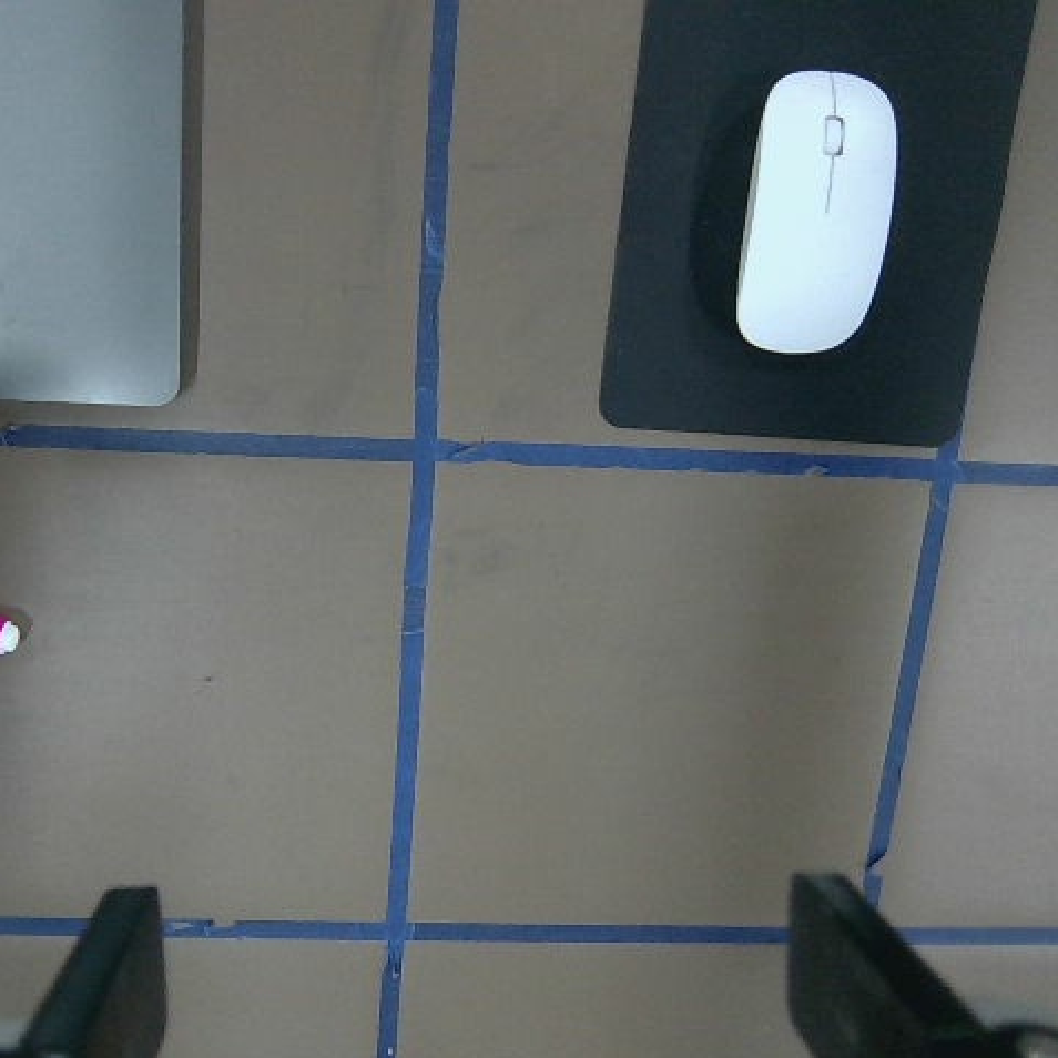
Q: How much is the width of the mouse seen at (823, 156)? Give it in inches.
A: 2.3 in
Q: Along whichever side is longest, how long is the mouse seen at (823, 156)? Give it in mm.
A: 111 mm
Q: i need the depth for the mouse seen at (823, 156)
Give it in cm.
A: 40.8 cm
